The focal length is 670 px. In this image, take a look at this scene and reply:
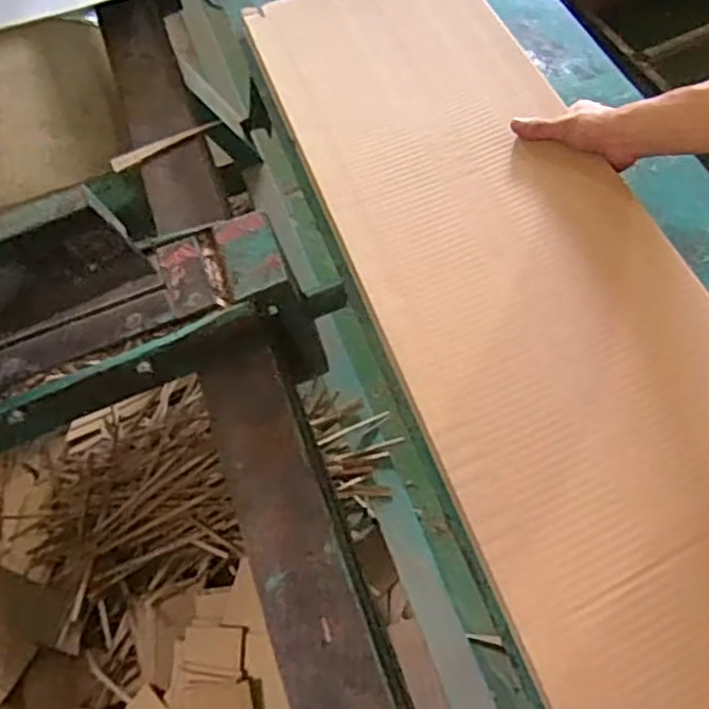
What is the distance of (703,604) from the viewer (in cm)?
47.1

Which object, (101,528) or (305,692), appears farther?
(101,528)

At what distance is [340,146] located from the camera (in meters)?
0.705

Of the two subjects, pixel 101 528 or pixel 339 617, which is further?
pixel 101 528

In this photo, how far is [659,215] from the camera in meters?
0.640

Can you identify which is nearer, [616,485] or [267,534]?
[616,485]

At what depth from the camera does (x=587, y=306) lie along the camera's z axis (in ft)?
1.902

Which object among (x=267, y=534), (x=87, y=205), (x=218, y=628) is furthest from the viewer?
(x=218, y=628)

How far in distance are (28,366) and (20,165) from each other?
49.89 inches

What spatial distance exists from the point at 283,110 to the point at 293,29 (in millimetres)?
127

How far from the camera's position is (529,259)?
1.996 ft

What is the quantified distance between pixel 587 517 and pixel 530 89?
46.0 centimetres

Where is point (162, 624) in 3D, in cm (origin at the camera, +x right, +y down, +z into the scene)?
(-26.5, 38.6, 113.9)

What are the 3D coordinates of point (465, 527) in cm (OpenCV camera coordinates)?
(9.0, 12.9, 53.2)

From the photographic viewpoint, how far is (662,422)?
527 mm

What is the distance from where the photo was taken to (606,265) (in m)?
0.592

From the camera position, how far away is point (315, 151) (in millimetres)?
698

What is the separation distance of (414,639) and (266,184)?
95.9cm

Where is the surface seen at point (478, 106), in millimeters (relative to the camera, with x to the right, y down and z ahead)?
(137, -274, 701)

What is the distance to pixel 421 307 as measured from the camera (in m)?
0.608

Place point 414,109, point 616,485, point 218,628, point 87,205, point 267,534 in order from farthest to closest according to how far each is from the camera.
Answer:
point 218,628 > point 414,109 > point 267,534 > point 87,205 > point 616,485

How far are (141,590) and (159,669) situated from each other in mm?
114

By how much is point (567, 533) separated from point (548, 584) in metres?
0.038
